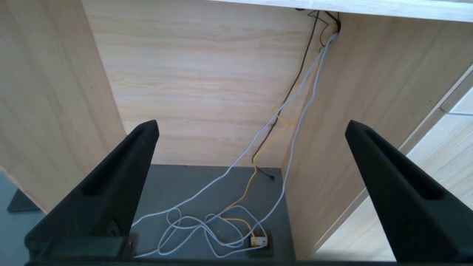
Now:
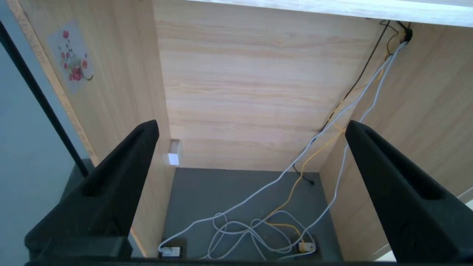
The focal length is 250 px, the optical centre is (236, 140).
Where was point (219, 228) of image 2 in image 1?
[171, 223]
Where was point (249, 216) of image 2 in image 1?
[204, 211]
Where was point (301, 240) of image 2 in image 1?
[252, 234]
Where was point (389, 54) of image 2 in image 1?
[322, 46]
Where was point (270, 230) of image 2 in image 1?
[223, 224]
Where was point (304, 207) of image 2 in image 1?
[260, 203]
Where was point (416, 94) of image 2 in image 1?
[342, 84]
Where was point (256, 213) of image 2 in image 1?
[211, 208]
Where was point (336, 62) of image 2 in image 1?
[275, 55]
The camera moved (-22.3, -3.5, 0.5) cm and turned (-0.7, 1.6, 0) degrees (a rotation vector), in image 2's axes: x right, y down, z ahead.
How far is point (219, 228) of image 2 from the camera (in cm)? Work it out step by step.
In image 1: (171, 223)
Lens distortion: small
Corrected for the turn = (171, 223) rotated by (0.7, -1.6, 0) degrees = (164, 220)
Parallax in x = 164 - 219 = -55 px
Pixels from centre = 164 - 236 = -72 px
Depth = (focal length · move right - pixels from centre · move ahead) / parallax = (250 · (-22.3) - (-72) · 0.5) / (-55) = (-5575 - (-36)) / (-55) = -5539 / (-55) = 100.7 cm
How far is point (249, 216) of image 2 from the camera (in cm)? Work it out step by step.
In image 1: (204, 211)
Lens distortion: small
Corrected for the turn = (204, 211) rotated by (0.7, -1.6, 0) degrees = (197, 208)
Parallax in x = 197 - 249 = -52 px
Pixels from centre = 197 - 236 = -39 px
Depth = (focal length · move right - pixels from centre · move ahead) / parallax = (250 · (-22.3) - (-39) · 0.5) / (-52) = (-5575 - (-19.5)) / (-52) = -5555.5 / (-52) = 106.8 cm
